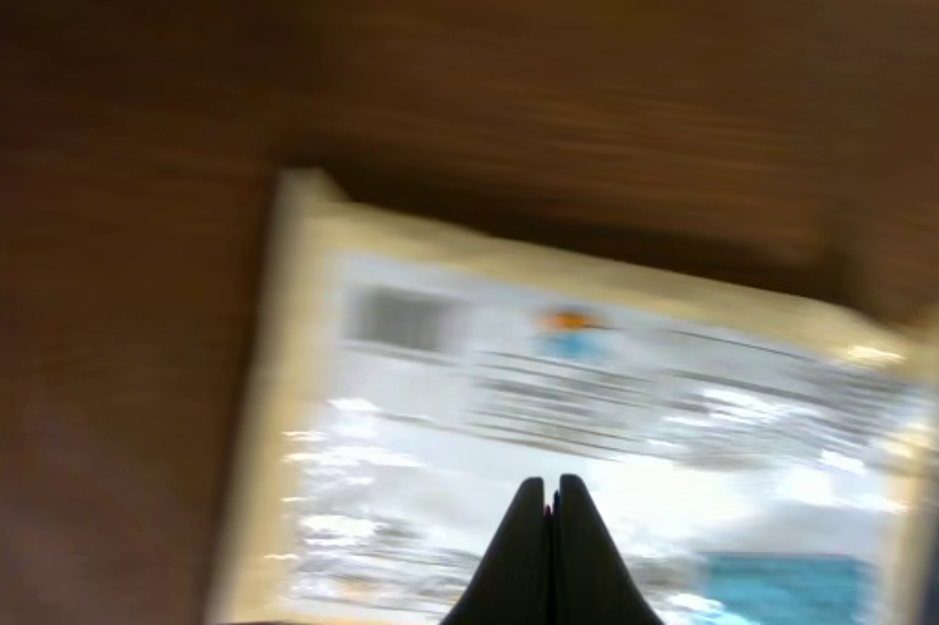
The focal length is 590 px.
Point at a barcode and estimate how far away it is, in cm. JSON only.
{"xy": [403, 317], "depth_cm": 18.9}
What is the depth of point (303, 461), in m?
0.19
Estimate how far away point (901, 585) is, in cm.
21.8
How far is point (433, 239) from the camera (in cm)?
18.8
